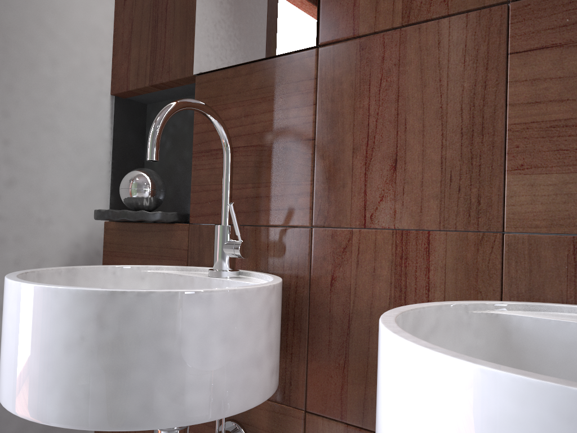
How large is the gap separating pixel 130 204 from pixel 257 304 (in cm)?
54

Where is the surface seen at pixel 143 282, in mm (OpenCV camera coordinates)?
(-284, 130, 977)

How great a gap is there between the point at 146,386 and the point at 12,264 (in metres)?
0.65

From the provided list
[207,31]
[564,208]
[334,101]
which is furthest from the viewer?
[207,31]

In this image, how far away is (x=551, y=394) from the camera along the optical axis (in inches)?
10.6

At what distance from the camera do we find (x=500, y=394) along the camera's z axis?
29cm

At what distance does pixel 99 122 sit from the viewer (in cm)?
124

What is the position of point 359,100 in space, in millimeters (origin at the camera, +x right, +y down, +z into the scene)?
(117, -192, 825)

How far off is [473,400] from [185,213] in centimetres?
89

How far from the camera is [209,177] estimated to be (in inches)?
40.6

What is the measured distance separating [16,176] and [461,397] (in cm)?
106

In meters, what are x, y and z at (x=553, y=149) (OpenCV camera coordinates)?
(0.34, -0.09, 0.65)

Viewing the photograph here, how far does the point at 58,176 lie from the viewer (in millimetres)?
1155

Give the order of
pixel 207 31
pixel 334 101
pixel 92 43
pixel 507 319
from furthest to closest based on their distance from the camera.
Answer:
1. pixel 92 43
2. pixel 207 31
3. pixel 334 101
4. pixel 507 319

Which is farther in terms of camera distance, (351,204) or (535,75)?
(351,204)

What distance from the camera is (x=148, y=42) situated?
1.18m

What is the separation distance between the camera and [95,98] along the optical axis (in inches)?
48.4

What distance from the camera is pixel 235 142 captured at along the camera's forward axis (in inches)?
39.0

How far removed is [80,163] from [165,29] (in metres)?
0.38

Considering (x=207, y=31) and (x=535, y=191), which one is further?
(x=207, y=31)

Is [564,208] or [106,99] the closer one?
[564,208]

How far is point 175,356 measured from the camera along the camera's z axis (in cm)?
61

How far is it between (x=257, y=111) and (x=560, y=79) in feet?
1.70
